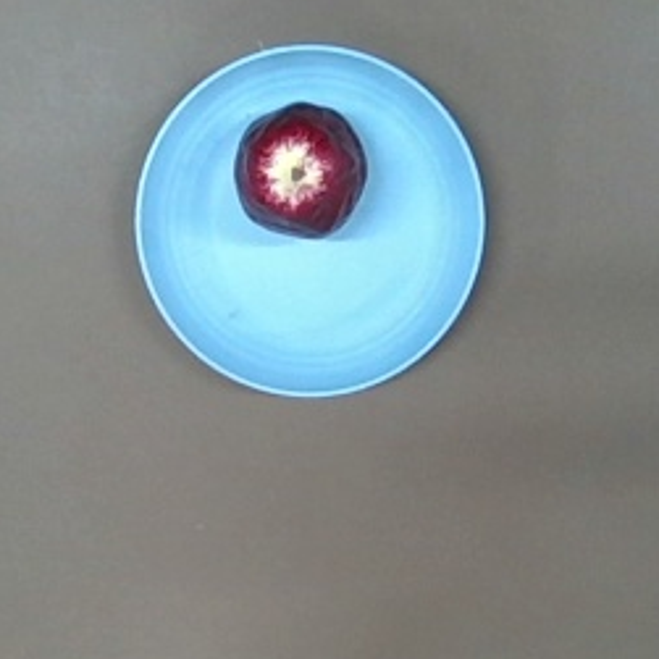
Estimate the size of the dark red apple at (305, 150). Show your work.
Actual size ~ 6.7 cm
Edge pixels: (285, 232), (317, 105)
Size in pixels = sqrt((317 - 285)**2 + (232 - 105)**2) = 131 px
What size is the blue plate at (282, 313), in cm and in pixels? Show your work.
Actual size ~ 19.9 cm
Edge pixels: (311, 45), (311, 395)
Size in pixels = 395 - 45 = 350 px
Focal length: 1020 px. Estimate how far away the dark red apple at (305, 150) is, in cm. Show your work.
Distance = focal length * actual size / size in pixels = 1020 * 6.7 / 131 = 52.2 cm
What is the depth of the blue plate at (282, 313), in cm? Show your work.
Distance = focal length * actual size / size in pixels = 1020 * 19.9 / 350 = 58.0 cm
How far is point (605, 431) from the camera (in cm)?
62.6
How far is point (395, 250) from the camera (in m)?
0.598
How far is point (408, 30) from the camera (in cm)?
57.9
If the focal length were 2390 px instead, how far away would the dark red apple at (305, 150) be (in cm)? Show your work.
Distance = focal length * actual size / size in pixels = 2390 * 6.7 / 131 = 122.2 cm
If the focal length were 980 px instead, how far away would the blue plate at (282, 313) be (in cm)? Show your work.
Distance = focal length * actual size / size in pixels = 980 * 19.9 / 350 = 55.7 cm
